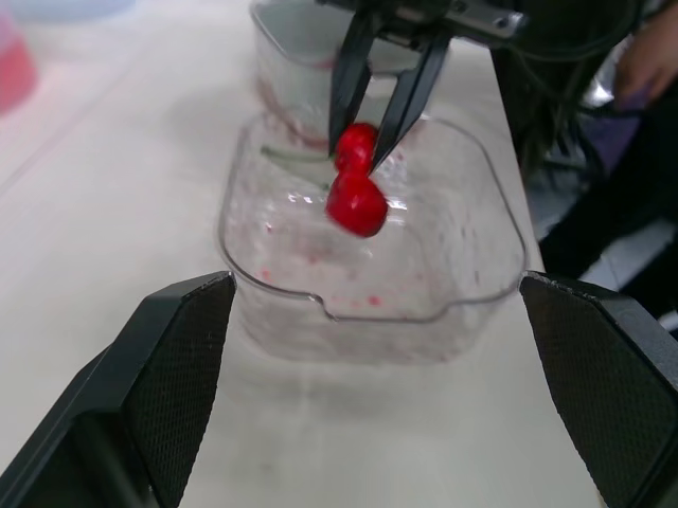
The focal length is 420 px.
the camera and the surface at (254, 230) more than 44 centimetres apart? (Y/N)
N
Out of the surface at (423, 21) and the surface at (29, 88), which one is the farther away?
The surface at (29, 88)
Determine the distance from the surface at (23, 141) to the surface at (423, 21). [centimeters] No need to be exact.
33 centimetres
